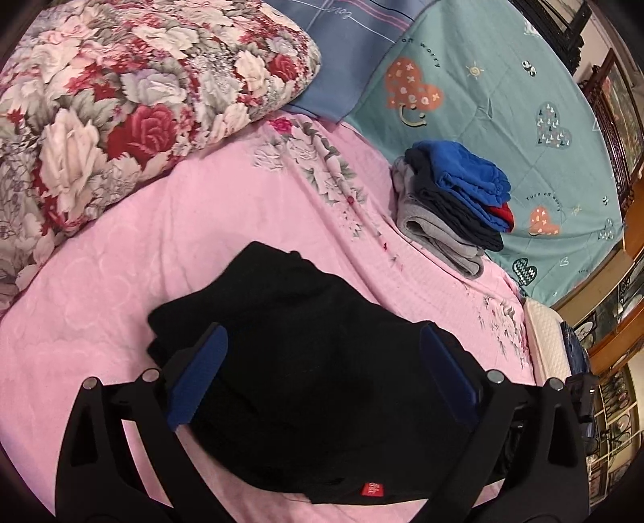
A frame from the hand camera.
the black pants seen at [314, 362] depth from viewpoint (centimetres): 16.9
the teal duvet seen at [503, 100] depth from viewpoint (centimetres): 41.3
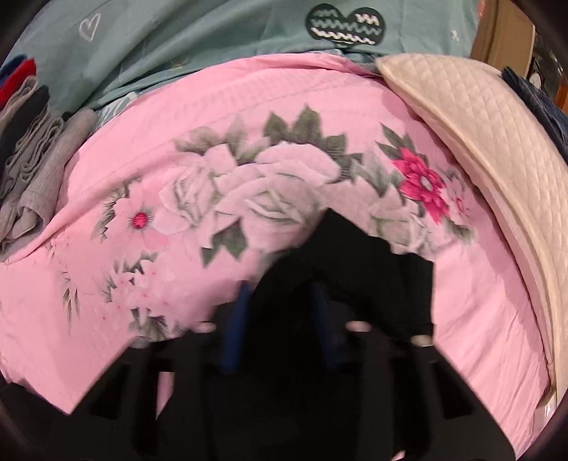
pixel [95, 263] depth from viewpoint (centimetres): 13.5
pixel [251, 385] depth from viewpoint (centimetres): 10.5
